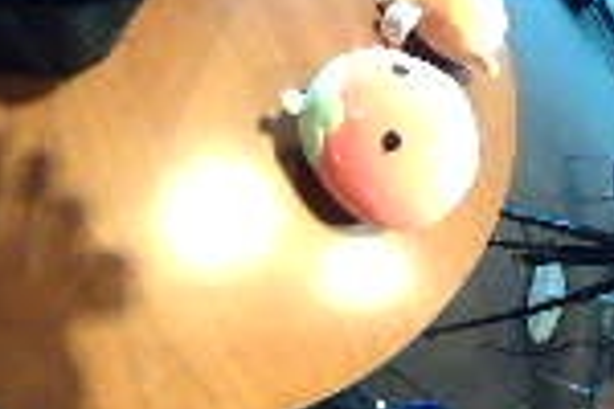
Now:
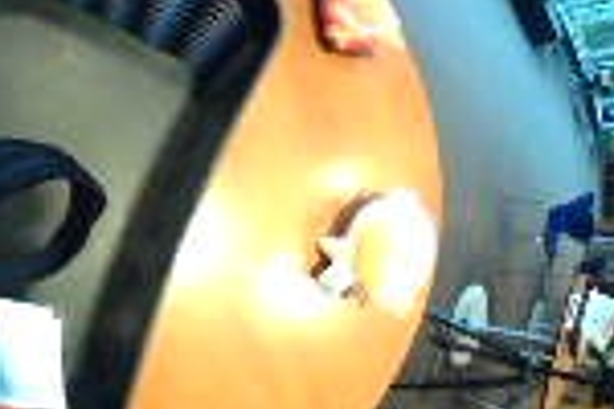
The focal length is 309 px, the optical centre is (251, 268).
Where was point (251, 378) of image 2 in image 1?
hidden
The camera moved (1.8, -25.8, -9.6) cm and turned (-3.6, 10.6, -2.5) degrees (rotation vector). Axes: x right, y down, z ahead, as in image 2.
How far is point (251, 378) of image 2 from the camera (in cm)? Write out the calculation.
Match in image 1: hidden, so can't triangulate
Depth by eye ≈ 34.6 cm
